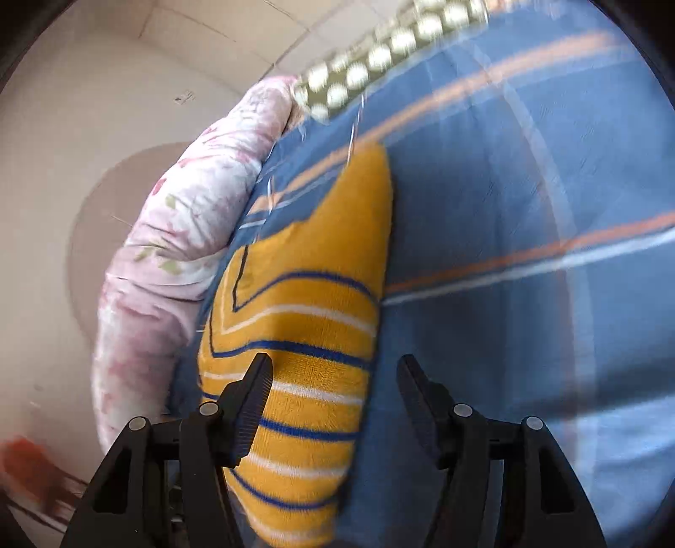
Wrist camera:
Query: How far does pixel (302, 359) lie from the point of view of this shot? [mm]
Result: 135
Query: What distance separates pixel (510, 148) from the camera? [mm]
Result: 139
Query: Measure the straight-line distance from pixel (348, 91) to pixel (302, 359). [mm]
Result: 459
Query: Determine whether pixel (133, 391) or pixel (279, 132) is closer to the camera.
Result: pixel (133, 391)
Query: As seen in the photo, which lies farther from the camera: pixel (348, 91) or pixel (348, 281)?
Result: pixel (348, 91)
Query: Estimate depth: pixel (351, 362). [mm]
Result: 142
